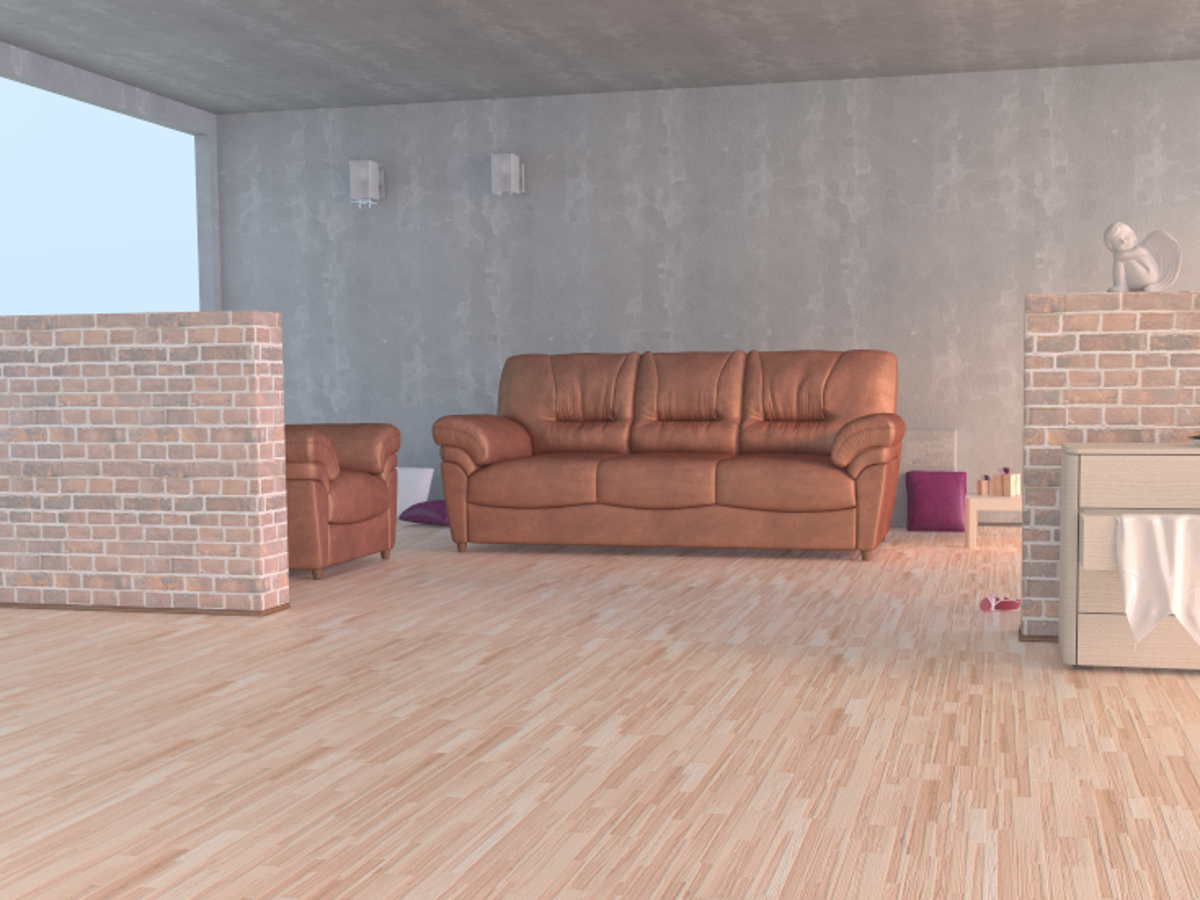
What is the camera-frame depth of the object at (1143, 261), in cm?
436.9
